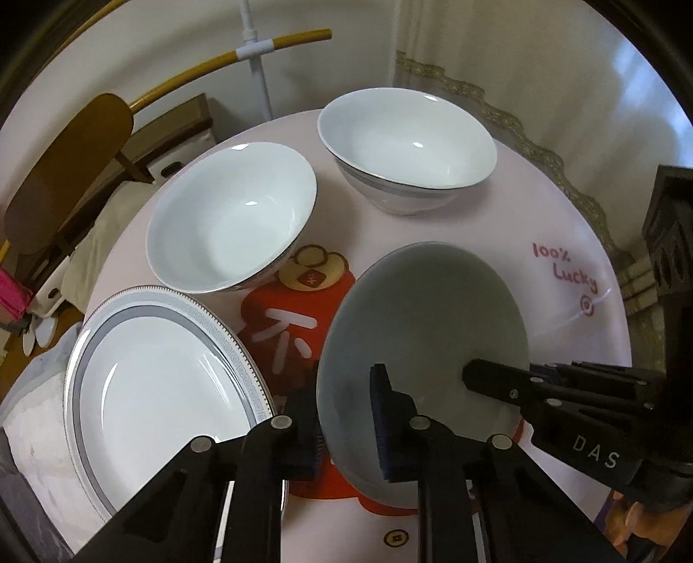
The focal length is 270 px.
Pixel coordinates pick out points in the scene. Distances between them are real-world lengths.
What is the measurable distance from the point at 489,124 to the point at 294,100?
94.1 centimetres

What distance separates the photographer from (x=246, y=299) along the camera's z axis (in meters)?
0.192

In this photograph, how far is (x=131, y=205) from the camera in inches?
19.21

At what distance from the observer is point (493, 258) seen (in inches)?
8.29

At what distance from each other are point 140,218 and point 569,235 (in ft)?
1.558

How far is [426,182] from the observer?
0.703 feet

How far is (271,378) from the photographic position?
17.5 cm

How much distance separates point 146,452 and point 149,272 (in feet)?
0.518

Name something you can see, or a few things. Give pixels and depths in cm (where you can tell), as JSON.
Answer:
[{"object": "lace curtain", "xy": [520, 65]}, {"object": "small white plate", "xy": [427, 321], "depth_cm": 13.9}, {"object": "wooden chair", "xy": [61, 173]}, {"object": "large grey-banded plate", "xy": [160, 386], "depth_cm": 15.5}]

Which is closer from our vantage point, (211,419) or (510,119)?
(211,419)

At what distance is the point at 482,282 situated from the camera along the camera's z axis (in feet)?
0.434

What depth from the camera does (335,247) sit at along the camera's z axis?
20.8cm

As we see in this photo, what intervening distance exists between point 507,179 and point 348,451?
30.5 cm

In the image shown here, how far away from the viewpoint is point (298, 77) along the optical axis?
95.1cm

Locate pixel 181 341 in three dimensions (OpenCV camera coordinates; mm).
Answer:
(-111, 26, 153)

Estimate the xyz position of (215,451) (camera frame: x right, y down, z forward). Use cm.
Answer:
(-3.9, 4.3, 6.2)

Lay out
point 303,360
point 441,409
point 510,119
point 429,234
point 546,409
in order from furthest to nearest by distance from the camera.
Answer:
point 510,119, point 429,234, point 303,360, point 441,409, point 546,409

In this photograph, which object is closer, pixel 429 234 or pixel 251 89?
pixel 429 234
